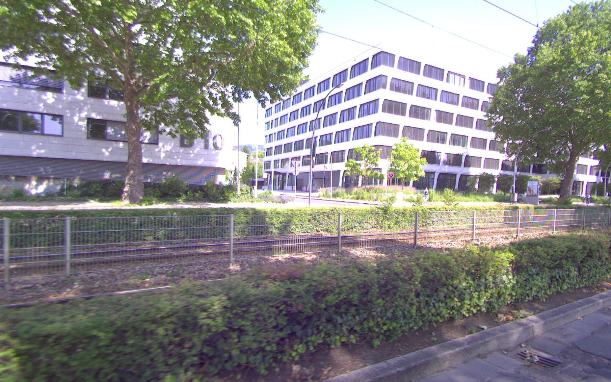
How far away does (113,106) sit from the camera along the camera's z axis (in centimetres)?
2824

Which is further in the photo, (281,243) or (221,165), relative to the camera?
(221,165)

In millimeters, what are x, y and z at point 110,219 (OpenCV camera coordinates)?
(-4717, 651, 8124)

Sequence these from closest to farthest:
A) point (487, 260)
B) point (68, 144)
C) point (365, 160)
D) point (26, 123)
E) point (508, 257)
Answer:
point (487, 260)
point (508, 257)
point (68, 144)
point (26, 123)
point (365, 160)

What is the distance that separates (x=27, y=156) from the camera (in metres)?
26.2

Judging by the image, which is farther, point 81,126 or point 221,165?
point 221,165

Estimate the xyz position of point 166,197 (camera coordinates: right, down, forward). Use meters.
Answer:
(-9.48, 0.40, 22.98)

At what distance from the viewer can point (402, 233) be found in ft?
32.4

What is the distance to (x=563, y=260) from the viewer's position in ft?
15.7

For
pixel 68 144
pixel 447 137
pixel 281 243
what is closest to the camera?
pixel 281 243

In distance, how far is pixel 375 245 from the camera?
8315 millimetres

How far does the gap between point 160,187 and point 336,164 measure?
135ft

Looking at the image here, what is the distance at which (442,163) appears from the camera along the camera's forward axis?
5920 cm

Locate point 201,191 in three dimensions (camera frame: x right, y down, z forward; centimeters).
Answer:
(-803, 4, 2590)

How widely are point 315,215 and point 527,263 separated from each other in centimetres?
711

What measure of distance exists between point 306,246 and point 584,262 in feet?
16.9

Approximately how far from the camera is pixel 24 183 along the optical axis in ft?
67.7

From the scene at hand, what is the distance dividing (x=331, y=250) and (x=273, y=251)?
132 cm

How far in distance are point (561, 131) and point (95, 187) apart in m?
55.3

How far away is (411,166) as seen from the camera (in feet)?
140

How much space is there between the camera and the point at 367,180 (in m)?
53.9

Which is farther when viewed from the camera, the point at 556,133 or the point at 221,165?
the point at 556,133

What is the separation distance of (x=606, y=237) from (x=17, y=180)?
2712 centimetres
